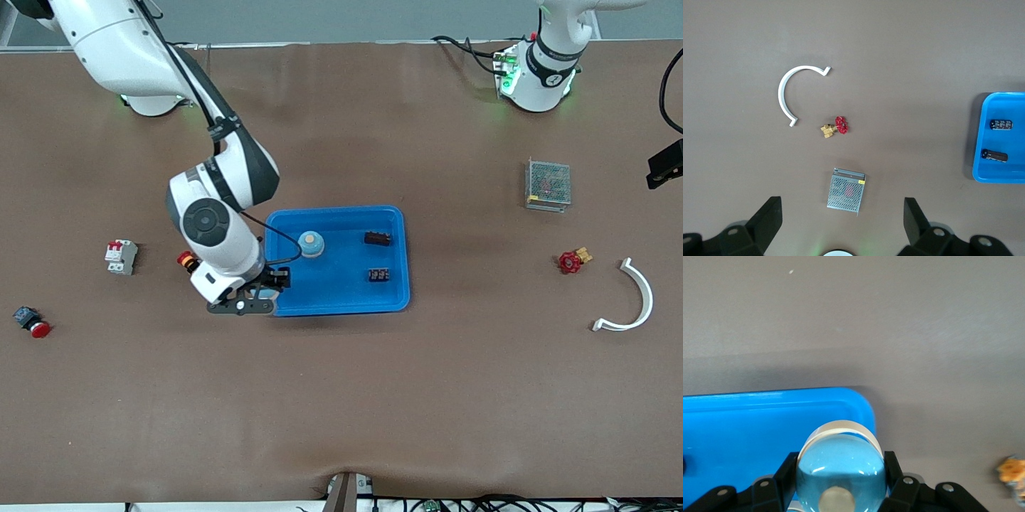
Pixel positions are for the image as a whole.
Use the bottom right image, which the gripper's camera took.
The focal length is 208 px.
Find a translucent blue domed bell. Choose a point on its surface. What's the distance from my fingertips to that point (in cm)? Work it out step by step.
Where the fingertips would meet: pixel (841, 459), depth ~ 16.4 cm
Translucent blue domed bell: pixel (841, 469), depth ~ 11.5 cm
Ahead = object depth - fingertip depth = 11.5 - 16.4 = -4.9 cm
Right of the fingertips ~ 0.3 cm
Down from the fingertips ~ -1.2 cm
Total distance = sqrt(ahead**2 + right**2 + down**2) = sqrt((-4.9)**2 + 0.3**2 + (-1.2)**2) = 5.1 cm
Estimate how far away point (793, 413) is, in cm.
24.5
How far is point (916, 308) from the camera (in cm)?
22.4
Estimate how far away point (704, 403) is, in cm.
21.7
